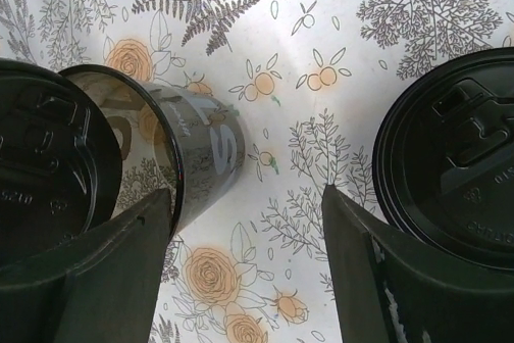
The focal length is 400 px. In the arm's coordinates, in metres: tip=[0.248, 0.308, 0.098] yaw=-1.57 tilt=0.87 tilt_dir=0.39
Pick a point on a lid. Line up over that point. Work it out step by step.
Lid: pixel (475, 161)
Where the gripper would land: (308, 169)
Offset right in the image ≈ 0.079 m
Offset up in the image ≈ 0.013 m
Image right, in the arm's axes = (cos(yaw), sin(yaw)) = (cos(-1.57), sin(-1.57)) = (0.001, -1.000)
Image up, in the arm's axes = (-sin(yaw), cos(yaw)) = (1.000, 0.001)
Move = offset right · image right + offset up · image up = 0.079 · (0.001, -1.000) + 0.013 · (1.000, 0.001) = (0.013, -0.079) m
New position = tip + move = (0.248, 0.308) + (0.013, -0.079) = (0.261, 0.229) m
Distance to move = √(0.013² + (-0.079)²) = 0.080 m
Lined up to begin with (within 0.02 m)? 0.080 ≥ 0.02, so no
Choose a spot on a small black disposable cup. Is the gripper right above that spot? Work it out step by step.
Small black disposable cup: pixel (181, 137)
Where the gripper would land: (308, 169)
Offset right in the image ≈ -0.030 m
Offset up in the image ≈ 0.022 m
Image right, in the arm's axes = (cos(yaw), sin(yaw)) = (cos(-1.57), sin(-1.57)) = (0.001, -1.000)
Image up, in the arm's axes = (-sin(yaw), cos(yaw)) = (1.000, 0.001)
Move = offset right · image right + offset up · image up = -0.030 · (0.001, -1.000) + 0.022 · (1.000, 0.001) = (0.022, 0.030) m
New position = tip + move = (0.248, 0.308) + (0.022, 0.030) = (0.270, 0.338) m
Distance to move = √(0.022² + 0.030²) = 0.037 m
Lined up (within 0.02 m)? 0.037 ≥ 0.02, so no
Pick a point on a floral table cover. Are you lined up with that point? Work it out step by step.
Floral table cover: pixel (298, 9)
Where the gripper would land: (308, 169)
Offset right in the image ≈ -0.006 m
Offset up in the image ≈ 0.087 m
Image right, in the arm's axes = (cos(yaw), sin(yaw)) = (cos(-1.57), sin(-1.57)) = (0.001, -1.000)
Image up, in the arm's axes = (-sin(yaw), cos(yaw)) = (1.000, 0.001)
Move = offset right · image right + offset up · image up = -0.006 · (0.001, -1.000) + 0.087 · (1.000, 0.001) = (0.087, 0.006) m
New position = tip + move = (0.248, 0.308) + (0.087, 0.006) = (0.335, 0.314) m
Distance to move = √(0.087² + 0.006²) = 0.087 m
Lined up (within 0.02 m)? 0.087 ≥ 0.02, so no
